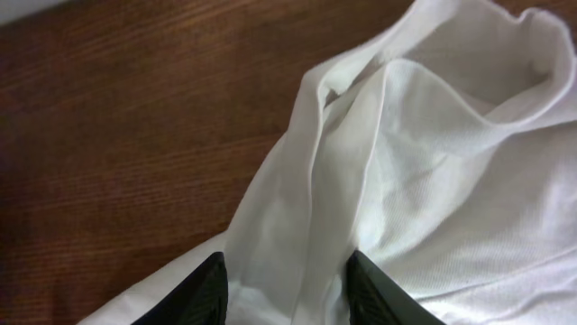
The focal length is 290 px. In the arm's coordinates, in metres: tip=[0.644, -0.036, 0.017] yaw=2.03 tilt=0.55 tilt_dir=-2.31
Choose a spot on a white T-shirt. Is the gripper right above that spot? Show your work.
White T-shirt: at (417, 172)
Spot straight below the gripper: (294, 256)
Error right in the picture ≈ 0.043 m
Error up in the picture ≈ 0.031 m
Picture right, in the arm's axes = (cos(yaw), sin(yaw)) = (cos(2.03), sin(2.03)) = (-0.443, 0.896)
Picture up, in the arm's axes = (-sin(yaw), cos(yaw)) = (-0.896, -0.443)
Move = error right × picture right + error up × picture up = 0.043 × (-0.443, 0.896) + 0.031 × (-0.896, -0.443) = (-0.047, 0.025) m
New position = tip + move = (0.644, -0.036) + (-0.047, 0.025) = (0.597, -0.011) m
Length of the move = √((-0.047)² + 0.025²) = 0.053 m
Lined up (within 0.02 m)? 0.053 ≥ 0.02, so no
